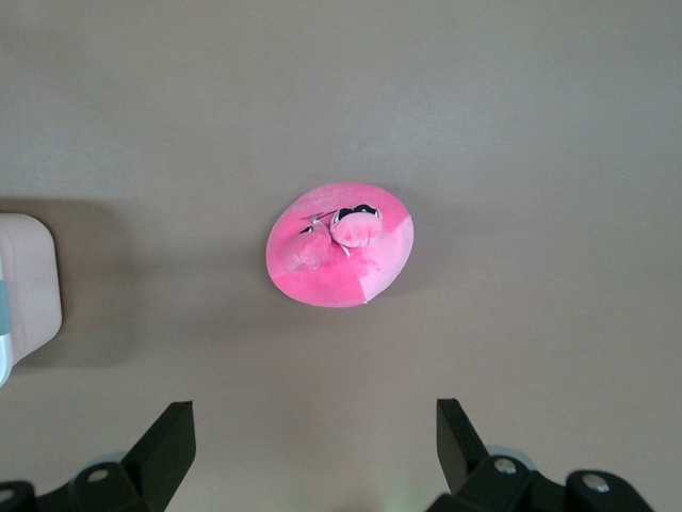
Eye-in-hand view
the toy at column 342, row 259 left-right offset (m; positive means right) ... 0.013
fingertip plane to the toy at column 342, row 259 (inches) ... 11.3
